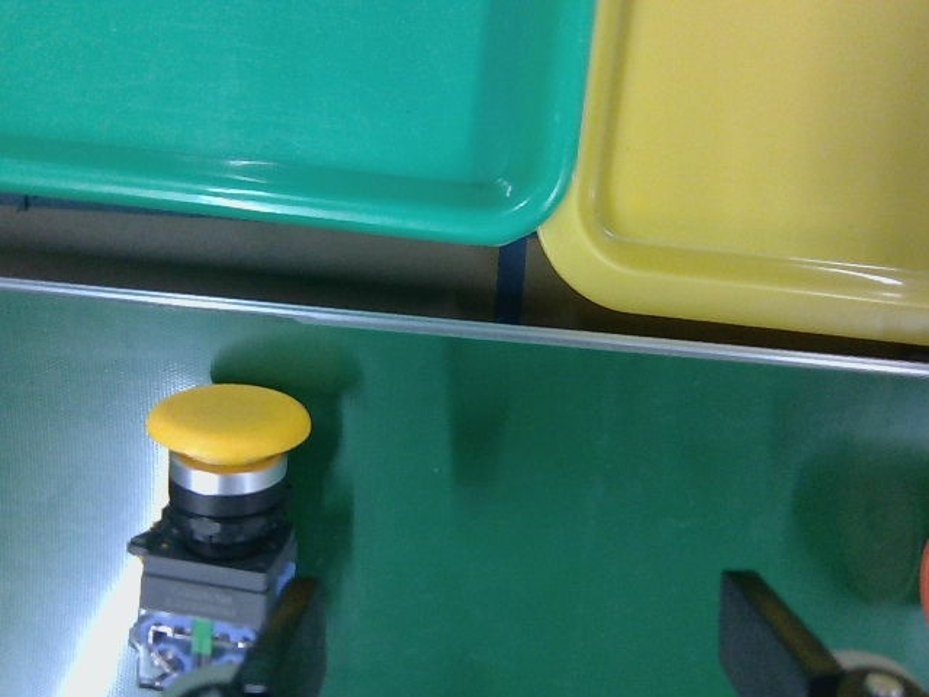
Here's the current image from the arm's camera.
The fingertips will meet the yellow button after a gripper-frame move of 0.074 m left, 0.038 m up and 0.012 m forward.
